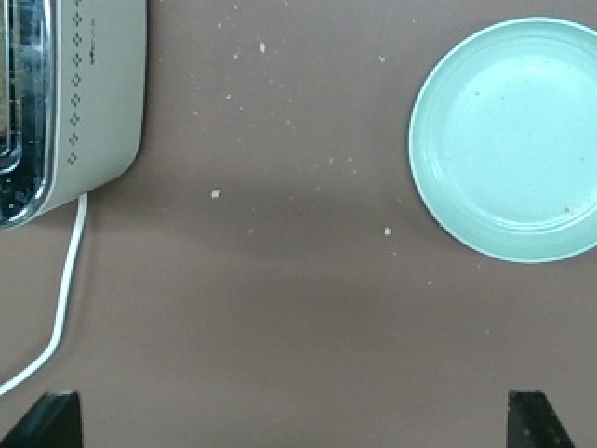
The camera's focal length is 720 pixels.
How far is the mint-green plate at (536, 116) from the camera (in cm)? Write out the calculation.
Actual size ≈ 19.8 cm
Opposite edges: (534, 17), (534, 261)
Apparent size = 261 − 17 = 244 px
Depth = focal length × actual size / apparent size = 720 × 19.8 / 244 = 58.4 cm
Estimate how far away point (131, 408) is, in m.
0.658
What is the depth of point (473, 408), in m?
0.631
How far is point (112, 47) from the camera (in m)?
0.525
